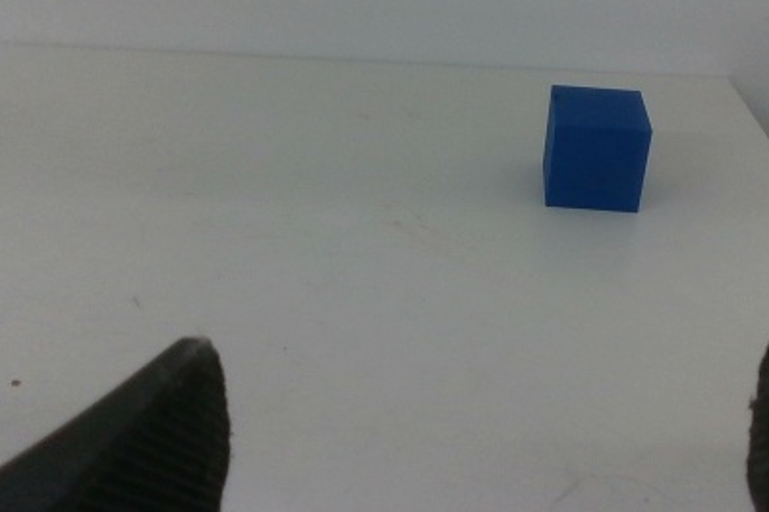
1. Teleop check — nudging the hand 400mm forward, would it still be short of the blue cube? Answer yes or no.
No.
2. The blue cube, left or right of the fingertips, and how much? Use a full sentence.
Measured sideways from the fingers, the position of the blue cube is 71mm right.
